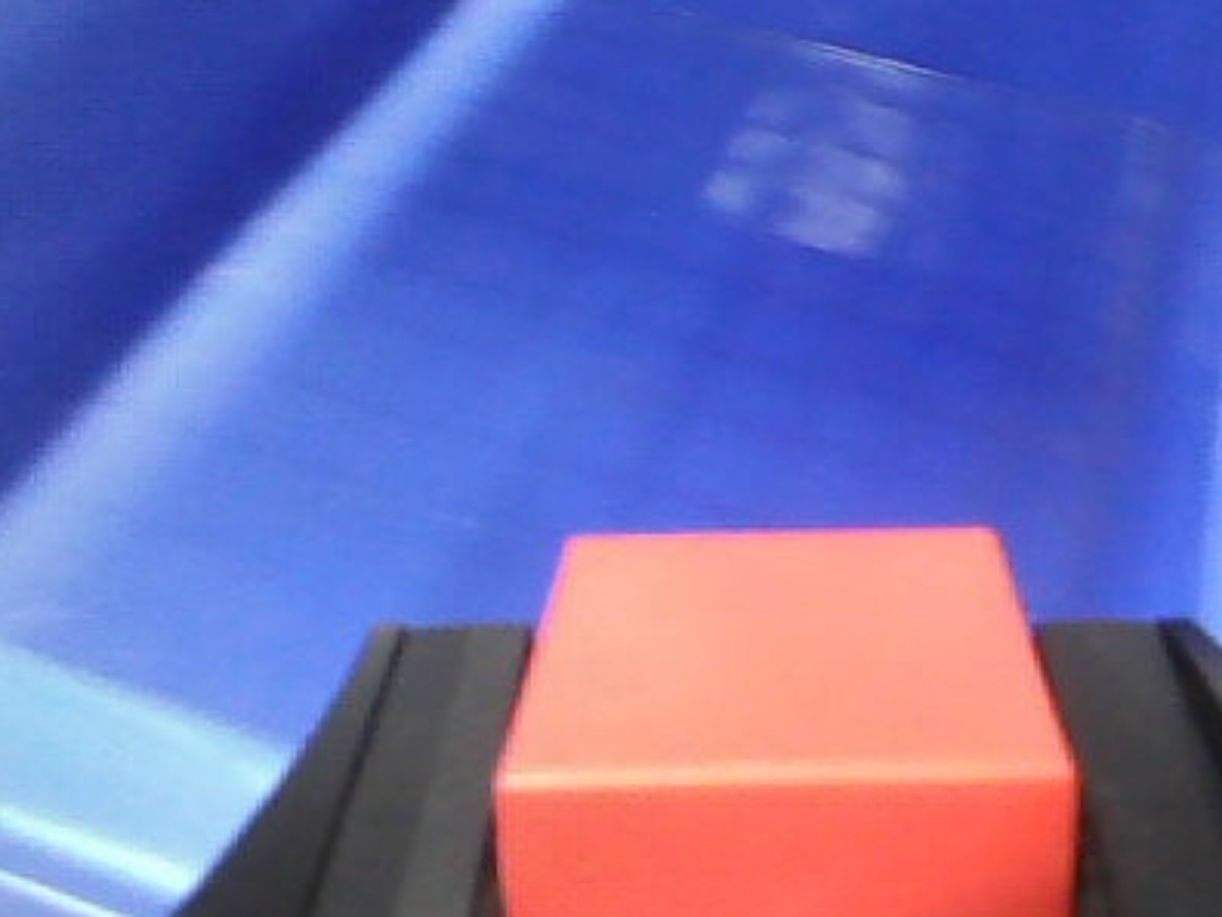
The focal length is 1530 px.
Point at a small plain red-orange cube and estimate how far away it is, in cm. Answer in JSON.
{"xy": [791, 773], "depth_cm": 8.9}
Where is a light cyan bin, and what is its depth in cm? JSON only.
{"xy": [421, 103], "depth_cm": 57.7}
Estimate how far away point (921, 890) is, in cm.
9.2
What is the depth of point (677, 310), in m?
0.51
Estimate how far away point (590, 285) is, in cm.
51.3
